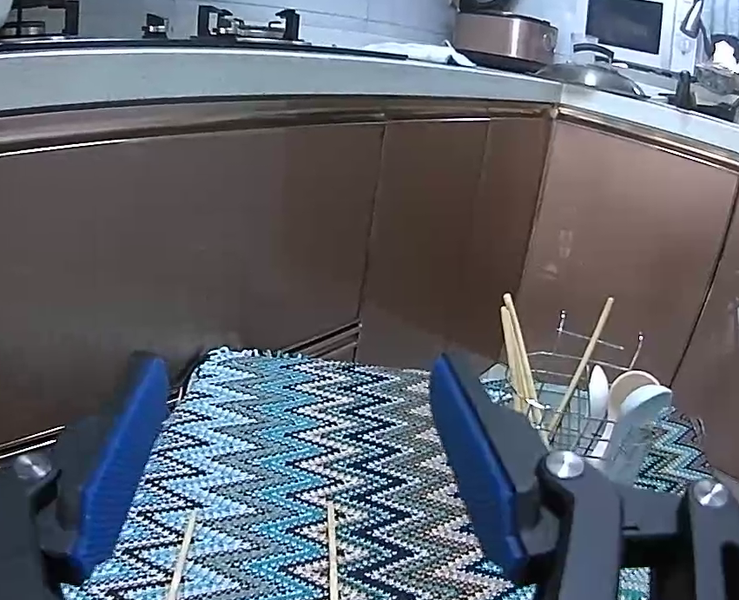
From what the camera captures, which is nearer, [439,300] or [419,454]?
[419,454]

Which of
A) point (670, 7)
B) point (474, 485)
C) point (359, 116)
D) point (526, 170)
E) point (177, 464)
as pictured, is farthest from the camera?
point (670, 7)

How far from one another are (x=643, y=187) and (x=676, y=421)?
612 mm

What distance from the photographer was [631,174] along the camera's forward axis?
101.9cm

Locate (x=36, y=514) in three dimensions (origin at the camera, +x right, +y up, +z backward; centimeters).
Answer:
(-5.1, -3.7, -6.8)

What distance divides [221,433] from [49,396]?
0.599ft

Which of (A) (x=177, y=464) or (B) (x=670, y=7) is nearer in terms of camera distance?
(A) (x=177, y=464)

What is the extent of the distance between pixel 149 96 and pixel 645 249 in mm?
1019

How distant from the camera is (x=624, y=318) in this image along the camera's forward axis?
1.118m

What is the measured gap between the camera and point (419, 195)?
0.804 meters

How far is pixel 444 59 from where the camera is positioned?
89.8 centimetres

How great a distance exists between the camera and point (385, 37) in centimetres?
138.9

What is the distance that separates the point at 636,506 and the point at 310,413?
0.478m

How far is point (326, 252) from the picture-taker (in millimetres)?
695

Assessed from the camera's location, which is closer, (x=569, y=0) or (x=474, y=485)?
(x=474, y=485)

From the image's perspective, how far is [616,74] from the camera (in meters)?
1.078

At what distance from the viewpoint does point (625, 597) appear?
35.8 cm

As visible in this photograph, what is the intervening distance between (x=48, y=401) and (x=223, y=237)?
0.850 ft

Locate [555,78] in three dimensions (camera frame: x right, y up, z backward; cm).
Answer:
(44.6, 49.3, -111.1)

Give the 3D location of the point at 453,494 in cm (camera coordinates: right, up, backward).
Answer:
(8.0, -18.0, -46.6)

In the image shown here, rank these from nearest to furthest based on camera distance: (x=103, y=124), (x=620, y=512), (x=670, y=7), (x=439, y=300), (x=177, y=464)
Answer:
1. (x=620, y=512)
2. (x=103, y=124)
3. (x=177, y=464)
4. (x=439, y=300)
5. (x=670, y=7)

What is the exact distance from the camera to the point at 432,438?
53.2 centimetres

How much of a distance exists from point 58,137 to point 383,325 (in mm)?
603
